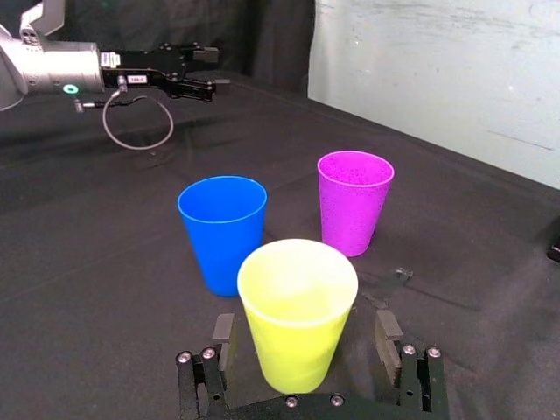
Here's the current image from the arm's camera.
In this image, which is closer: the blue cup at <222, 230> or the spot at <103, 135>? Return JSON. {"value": "blue cup at <222, 230>"}
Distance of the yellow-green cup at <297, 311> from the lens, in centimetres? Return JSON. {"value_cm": 21.7}
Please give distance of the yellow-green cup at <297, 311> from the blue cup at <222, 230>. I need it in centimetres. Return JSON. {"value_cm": 7.1}
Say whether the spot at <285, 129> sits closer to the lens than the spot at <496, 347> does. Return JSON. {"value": false}
